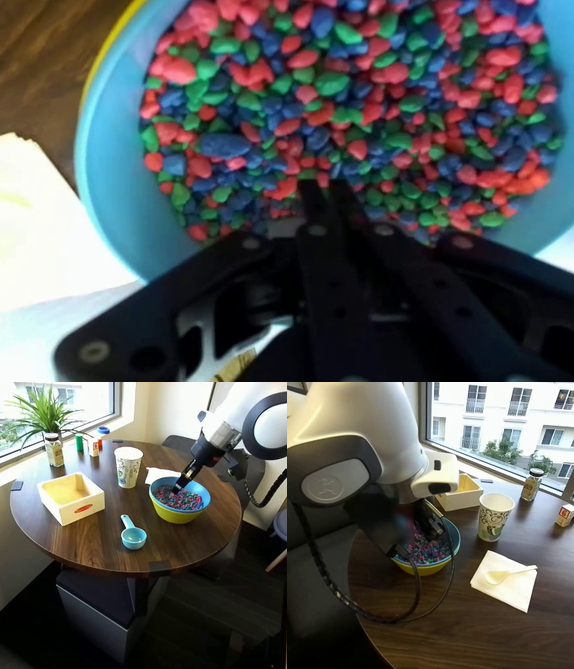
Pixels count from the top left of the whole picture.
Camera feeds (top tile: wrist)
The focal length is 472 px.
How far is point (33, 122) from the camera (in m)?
0.212
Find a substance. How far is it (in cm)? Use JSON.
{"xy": [335, 87], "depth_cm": 15.0}
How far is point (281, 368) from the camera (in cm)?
8.3
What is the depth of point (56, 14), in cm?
17.9
